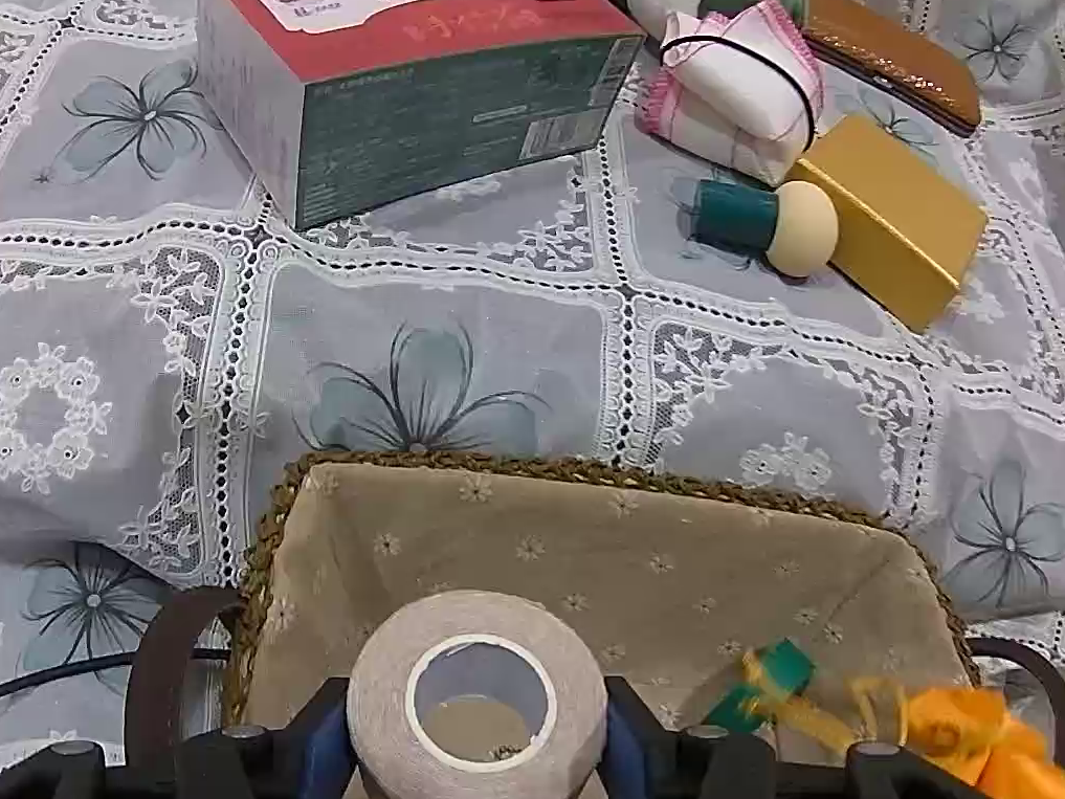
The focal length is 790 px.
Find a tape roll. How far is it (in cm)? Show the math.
Position in the image: (442, 651)
Edges: (349, 723), (604, 723)
Apparent span = 604 − 349 = 255 px
Physical span ≈ 4.3 cm
Distance from the camera = focal length × physical span / apparent span = 790 × 4.3 / 255 = 13.3 cm
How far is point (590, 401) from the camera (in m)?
0.24
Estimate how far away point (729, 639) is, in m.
0.28
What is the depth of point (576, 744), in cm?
12.6
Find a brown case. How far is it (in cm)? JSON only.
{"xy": [849, 37], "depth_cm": 37.9}
